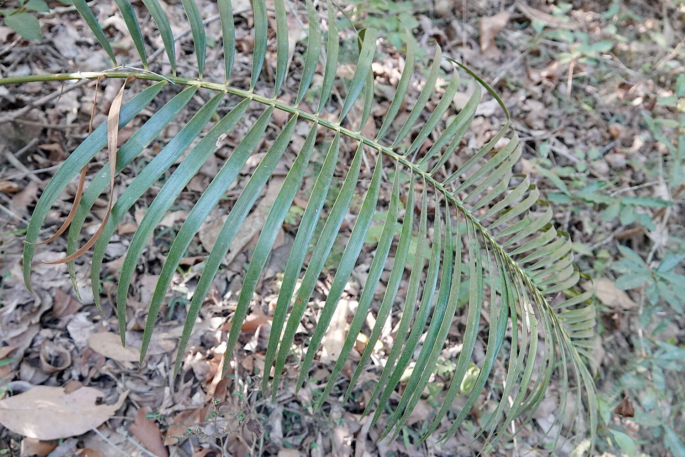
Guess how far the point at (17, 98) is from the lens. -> From where the picture was taken, the point at (17, 98) is about 85.0 centimetres away.
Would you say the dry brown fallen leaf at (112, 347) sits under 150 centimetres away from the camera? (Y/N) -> Y
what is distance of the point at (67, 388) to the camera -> The estimated depth of the point at (67, 388) from the camera is 69.4 centimetres.
